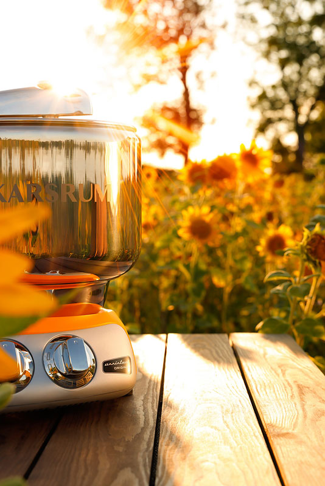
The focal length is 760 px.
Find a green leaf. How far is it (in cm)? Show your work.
Pixel: (273, 326)
Edges: (255, 327), (289, 325)
Size in the image = sqrt((289 - 255)**2 + (327 - 325)**2) = 34 px
Physical size ~ 6.6 cm
Distance from the camera = focal length * physical size / size in the image = 760 * 6.6 / 34 = 147.5 cm
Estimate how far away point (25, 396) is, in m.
1.03
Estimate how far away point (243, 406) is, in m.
1.10
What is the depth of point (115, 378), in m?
1.08
